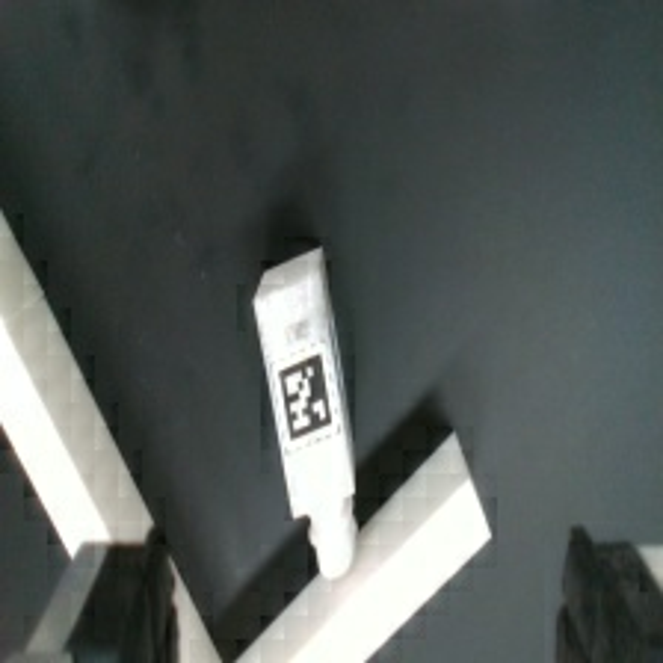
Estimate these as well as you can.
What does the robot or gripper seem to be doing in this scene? Possibly picking up a small object
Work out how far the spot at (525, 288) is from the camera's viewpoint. Around 23.1 cm
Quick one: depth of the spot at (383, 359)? Around 23.7 cm
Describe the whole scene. A pale, slender object with a square black-and-white marker and a rounded tip lies on a dark grey surface. Its tip is by a white bar, and another long white bar runs along the left side. Dark, blurry gripper parts show at the bottom left and bottom right corners.
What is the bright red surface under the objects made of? The surface isn't bright red; it is dark grey, and its material isn't clear.
